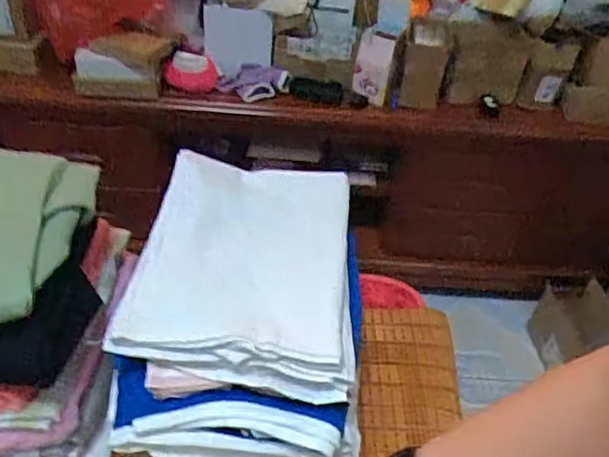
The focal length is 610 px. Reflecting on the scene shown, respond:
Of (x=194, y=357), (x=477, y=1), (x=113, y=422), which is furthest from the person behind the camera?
(x=477, y=1)

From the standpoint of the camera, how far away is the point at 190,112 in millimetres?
1282

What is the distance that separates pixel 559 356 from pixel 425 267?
1.348 feet

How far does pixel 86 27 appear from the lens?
3.712 ft

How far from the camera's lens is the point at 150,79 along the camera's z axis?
45.52 inches

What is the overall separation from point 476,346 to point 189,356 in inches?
46.49

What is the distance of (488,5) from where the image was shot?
1.57 m

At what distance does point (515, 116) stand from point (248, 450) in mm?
1175

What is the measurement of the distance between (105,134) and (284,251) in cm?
75.2

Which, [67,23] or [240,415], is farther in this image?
[67,23]

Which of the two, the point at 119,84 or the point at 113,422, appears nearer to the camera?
the point at 113,422

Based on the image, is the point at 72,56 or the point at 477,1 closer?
the point at 72,56

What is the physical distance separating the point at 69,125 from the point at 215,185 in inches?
27.97

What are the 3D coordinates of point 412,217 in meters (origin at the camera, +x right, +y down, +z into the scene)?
(0.279, -0.029, 1.571)

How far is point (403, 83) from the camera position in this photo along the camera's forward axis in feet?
4.66

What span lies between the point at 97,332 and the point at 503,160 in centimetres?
116.8

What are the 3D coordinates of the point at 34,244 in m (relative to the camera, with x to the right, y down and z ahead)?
(-0.263, 0.016, 0.592)

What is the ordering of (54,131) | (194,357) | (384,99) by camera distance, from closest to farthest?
1. (194,357)
2. (54,131)
3. (384,99)

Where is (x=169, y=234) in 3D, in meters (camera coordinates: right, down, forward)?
(-0.145, 0.006, 0.653)

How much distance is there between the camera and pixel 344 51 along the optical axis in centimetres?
143.6

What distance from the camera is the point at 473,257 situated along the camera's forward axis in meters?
1.70

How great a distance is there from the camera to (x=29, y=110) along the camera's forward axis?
1.24 m

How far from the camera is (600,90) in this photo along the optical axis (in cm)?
143.7
